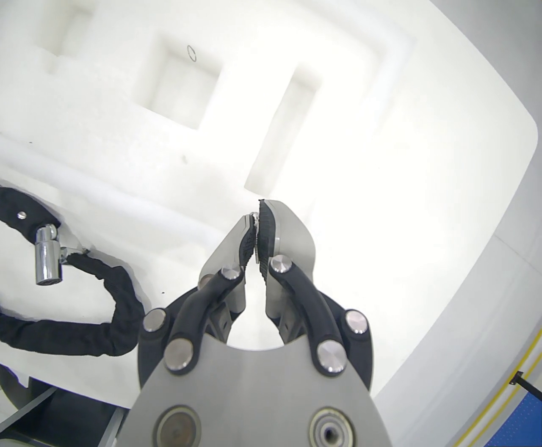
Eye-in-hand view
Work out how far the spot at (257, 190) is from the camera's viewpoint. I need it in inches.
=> 6.9 inches
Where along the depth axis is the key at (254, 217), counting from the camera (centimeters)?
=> 12.0 centimeters
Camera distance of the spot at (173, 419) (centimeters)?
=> 4.9 centimeters
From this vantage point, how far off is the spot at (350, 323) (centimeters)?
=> 6.9 centimeters
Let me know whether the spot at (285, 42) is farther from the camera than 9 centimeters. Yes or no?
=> Yes
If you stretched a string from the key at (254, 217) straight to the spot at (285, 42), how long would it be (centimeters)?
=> 14.0 centimeters
